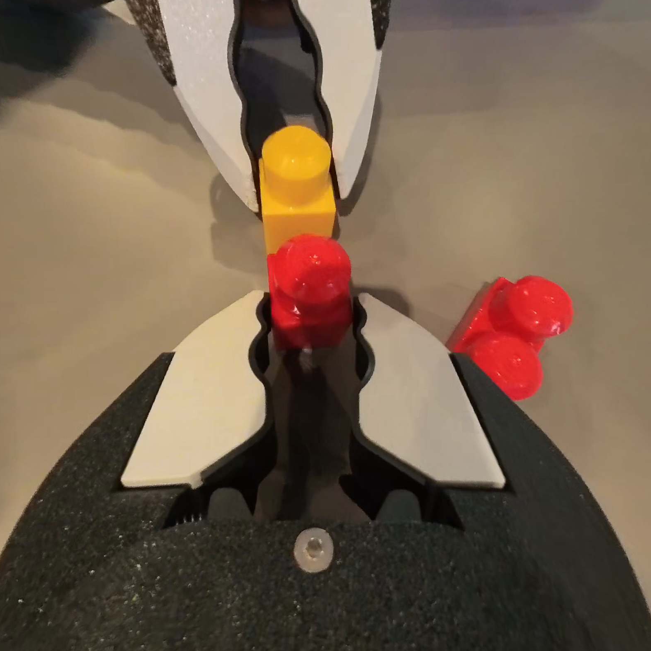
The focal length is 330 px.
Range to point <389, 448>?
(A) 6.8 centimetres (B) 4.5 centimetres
(A) 6.8 centimetres
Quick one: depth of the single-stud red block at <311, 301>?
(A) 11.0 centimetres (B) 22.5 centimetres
(A) 11.0 centimetres
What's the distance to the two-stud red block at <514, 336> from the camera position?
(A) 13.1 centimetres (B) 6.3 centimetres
(A) 13.1 centimetres
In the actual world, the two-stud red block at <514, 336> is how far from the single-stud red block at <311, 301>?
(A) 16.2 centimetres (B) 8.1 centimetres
(B) 8.1 centimetres
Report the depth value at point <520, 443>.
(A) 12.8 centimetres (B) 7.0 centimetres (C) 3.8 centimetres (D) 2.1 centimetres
(B) 7.0 centimetres
